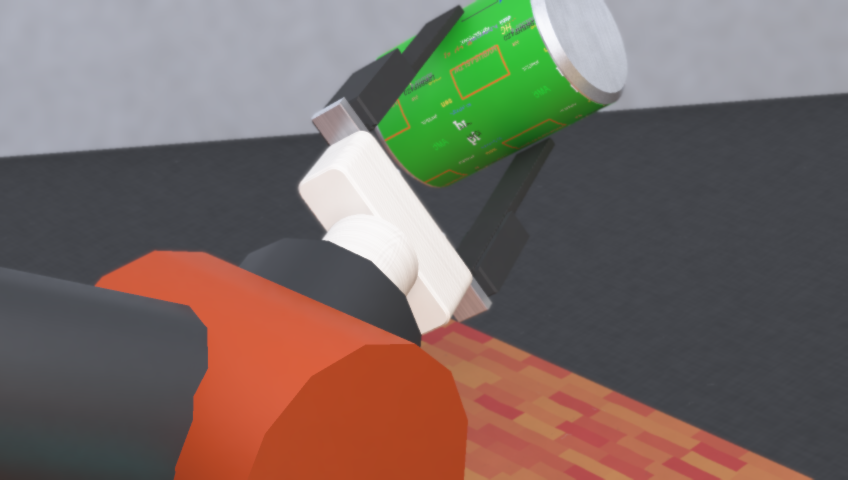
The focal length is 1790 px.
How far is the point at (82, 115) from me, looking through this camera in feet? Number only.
10.3
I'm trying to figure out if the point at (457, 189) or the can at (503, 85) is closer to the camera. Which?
can at (503, 85)
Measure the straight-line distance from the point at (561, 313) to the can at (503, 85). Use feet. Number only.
5.5
